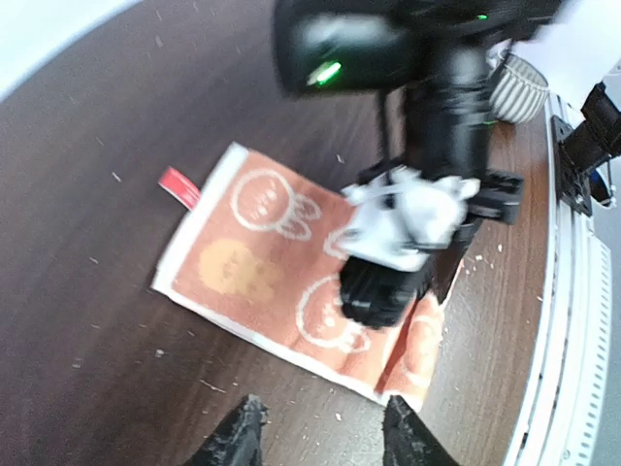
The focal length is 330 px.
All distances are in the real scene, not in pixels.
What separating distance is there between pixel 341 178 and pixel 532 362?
9.84 inches

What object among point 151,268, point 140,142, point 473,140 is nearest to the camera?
point 473,140

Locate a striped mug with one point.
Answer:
[521,74]

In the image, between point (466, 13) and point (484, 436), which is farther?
point (484, 436)

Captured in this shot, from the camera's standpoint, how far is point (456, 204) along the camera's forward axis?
0.144 meters

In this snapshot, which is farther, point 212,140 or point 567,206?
point 567,206

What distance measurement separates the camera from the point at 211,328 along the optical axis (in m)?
0.216

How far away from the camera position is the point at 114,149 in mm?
262

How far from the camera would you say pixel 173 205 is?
0.250 meters

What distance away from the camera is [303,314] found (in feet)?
0.722

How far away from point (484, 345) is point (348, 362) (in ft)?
0.417

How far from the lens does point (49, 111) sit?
0.269m

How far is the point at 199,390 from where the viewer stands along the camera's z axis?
196 millimetres

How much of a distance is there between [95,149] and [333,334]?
27.7cm

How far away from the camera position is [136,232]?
234mm

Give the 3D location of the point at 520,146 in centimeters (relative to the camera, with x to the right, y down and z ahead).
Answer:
(27.5, -13.2, 37.4)

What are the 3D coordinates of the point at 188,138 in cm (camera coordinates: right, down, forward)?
(-12.2, -9.9, 28.0)

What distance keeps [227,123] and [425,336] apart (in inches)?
10.19

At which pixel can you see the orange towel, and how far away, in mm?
(250,260), 229 mm
